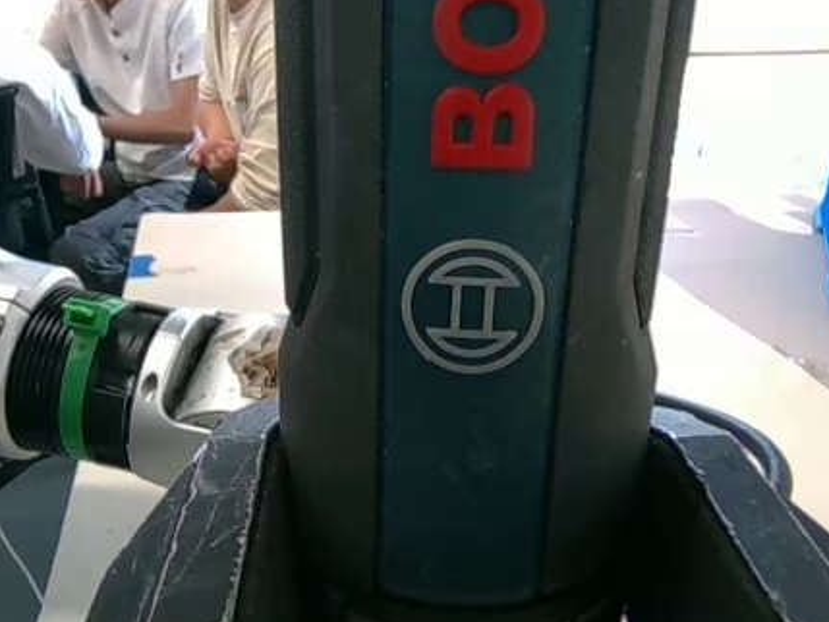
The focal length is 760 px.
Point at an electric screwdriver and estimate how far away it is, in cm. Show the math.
Position in the image: (478, 259)
Opposite edges: (290, 329), (648, 329)
Apparent size = 648 - 290 = 358 px
Real size ≈ 3.1 cm
Distance from the camera = focal length * real size / apparent size = 760 * 3.1 / 358 = 6.6 cm
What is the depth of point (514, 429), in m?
0.064
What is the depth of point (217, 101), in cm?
121.3
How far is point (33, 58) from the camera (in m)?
1.175
